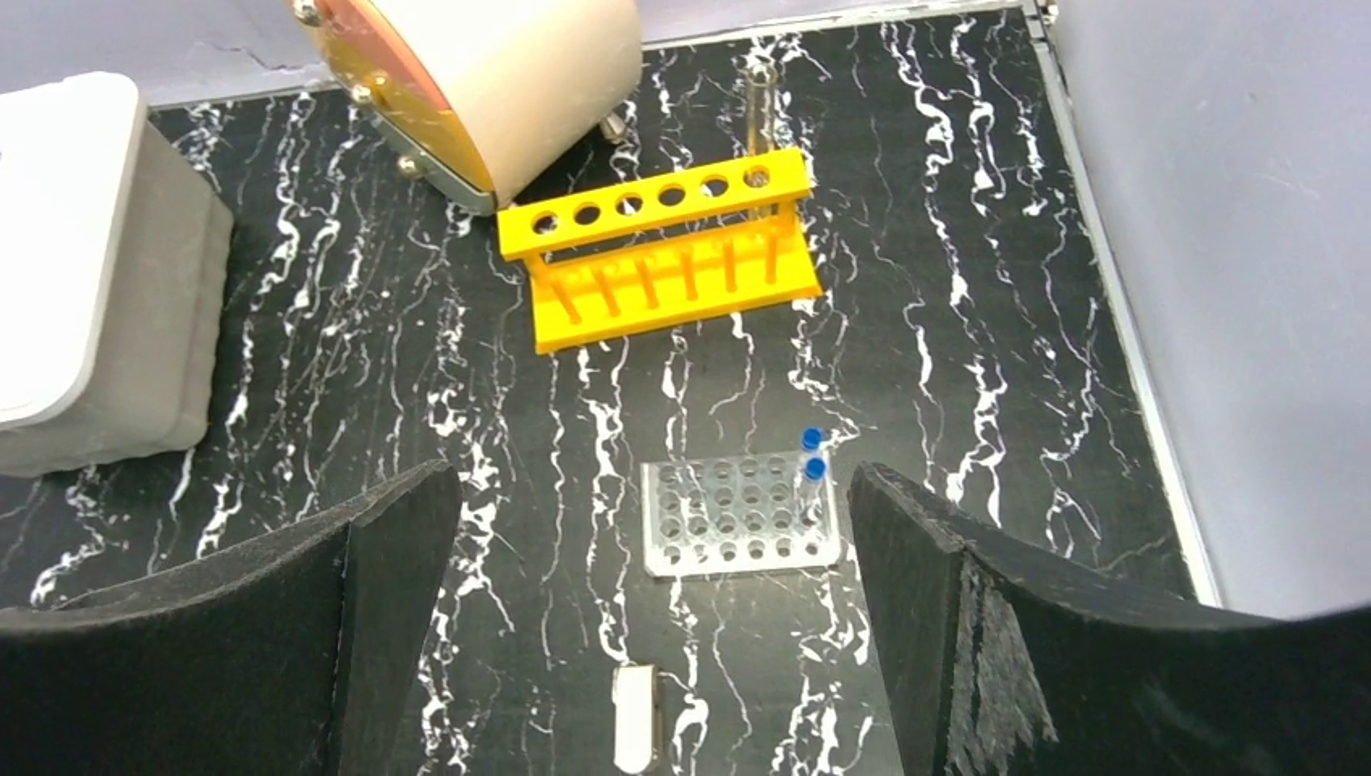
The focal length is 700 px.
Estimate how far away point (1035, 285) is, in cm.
55.0
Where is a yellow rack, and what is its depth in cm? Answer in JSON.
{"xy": [721, 270], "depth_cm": 57.1}
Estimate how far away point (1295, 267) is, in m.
0.40
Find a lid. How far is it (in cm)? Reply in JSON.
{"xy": [73, 120], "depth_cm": 52.2}
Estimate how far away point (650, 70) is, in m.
0.68
